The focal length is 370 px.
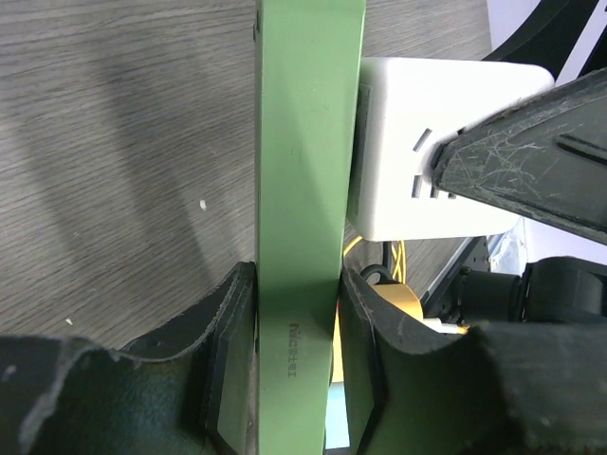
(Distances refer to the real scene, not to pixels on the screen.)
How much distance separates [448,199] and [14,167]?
0.157m

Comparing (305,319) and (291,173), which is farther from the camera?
(305,319)

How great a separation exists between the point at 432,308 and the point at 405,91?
32.4cm

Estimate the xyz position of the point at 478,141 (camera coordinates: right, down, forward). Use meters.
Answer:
(0.050, -0.025, 0.106)

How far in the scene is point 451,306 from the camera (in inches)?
16.18

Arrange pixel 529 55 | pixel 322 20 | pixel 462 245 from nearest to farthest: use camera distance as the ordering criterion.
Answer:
pixel 322 20
pixel 529 55
pixel 462 245

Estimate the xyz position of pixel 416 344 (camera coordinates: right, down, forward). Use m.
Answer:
(0.022, 0.023, 0.073)

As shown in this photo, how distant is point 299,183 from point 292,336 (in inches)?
2.31

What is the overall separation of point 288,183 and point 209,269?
0.105m

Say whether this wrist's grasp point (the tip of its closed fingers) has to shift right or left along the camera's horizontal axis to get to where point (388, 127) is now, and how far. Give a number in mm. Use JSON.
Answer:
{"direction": "right", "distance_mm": 27}

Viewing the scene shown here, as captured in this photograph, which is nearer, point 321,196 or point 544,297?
point 321,196

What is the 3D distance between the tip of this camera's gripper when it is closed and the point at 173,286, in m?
0.073

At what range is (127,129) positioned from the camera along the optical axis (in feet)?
0.550

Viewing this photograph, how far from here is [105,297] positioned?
163 millimetres

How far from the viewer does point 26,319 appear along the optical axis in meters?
0.142

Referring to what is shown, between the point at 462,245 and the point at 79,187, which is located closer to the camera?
the point at 79,187

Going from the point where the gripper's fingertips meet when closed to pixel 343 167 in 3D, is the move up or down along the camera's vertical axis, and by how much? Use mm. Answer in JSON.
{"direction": "up", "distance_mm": 37}

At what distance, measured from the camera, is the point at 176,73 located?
7.26 inches

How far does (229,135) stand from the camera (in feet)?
0.683

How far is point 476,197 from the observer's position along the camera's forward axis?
0.112 metres

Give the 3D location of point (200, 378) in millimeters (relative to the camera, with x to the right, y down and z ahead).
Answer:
(-18, 26, 65)

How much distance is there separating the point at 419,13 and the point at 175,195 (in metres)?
0.320

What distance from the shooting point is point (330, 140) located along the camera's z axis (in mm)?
110

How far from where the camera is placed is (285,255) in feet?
0.404

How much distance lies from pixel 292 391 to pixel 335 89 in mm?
113

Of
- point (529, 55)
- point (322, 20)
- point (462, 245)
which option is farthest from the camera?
point (462, 245)

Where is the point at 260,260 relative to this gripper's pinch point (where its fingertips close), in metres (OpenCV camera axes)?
(-0.011, -0.008, -0.027)
